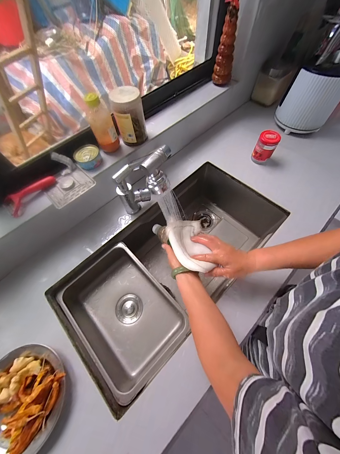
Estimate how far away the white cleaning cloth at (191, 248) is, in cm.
45.6
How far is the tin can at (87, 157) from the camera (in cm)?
51.3
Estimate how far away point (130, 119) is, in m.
0.469
